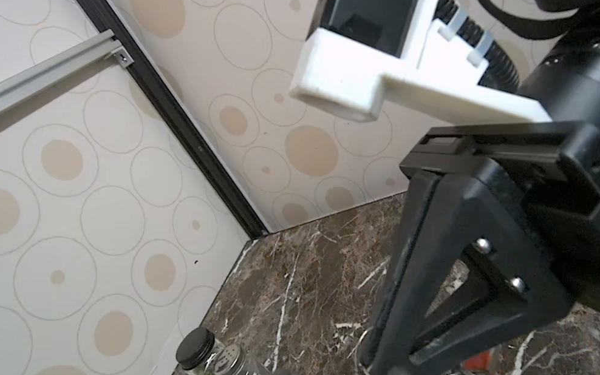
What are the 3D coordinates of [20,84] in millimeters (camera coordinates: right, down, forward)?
(-376, -134, 587)

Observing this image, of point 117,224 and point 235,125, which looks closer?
point 117,224

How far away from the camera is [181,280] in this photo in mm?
750

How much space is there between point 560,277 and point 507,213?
0.034m

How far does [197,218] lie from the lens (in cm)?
81.3

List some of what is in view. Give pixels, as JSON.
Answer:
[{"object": "red tag", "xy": [478, 360]}]

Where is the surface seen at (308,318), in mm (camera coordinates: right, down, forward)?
(14, 163, 563)

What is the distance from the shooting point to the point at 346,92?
0.133 m

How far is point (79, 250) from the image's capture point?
2.068 feet

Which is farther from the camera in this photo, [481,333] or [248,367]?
[248,367]

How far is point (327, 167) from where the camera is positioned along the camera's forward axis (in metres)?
0.772

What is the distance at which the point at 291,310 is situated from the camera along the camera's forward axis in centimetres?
59.5

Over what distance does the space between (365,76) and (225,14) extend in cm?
60.1

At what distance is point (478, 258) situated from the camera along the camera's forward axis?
15.4 centimetres

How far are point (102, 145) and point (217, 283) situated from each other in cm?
31.1

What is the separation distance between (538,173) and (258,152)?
697mm

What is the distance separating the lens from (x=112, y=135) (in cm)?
71.0

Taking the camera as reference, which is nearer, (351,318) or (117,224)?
(351,318)
